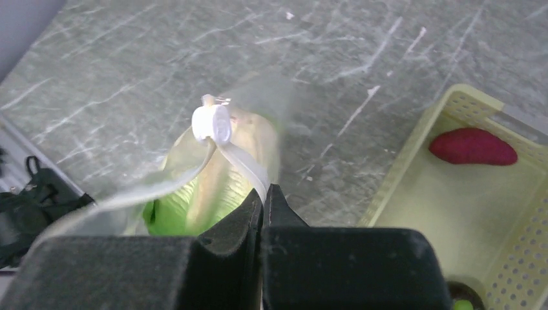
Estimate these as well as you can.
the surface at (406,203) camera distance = 412 mm
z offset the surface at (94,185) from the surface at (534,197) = 63 mm
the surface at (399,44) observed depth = 426 mm
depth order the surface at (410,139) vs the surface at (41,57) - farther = the surface at (41,57)
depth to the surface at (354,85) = 429 mm
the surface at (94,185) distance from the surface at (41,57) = 244 mm
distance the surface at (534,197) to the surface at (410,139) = 191 mm
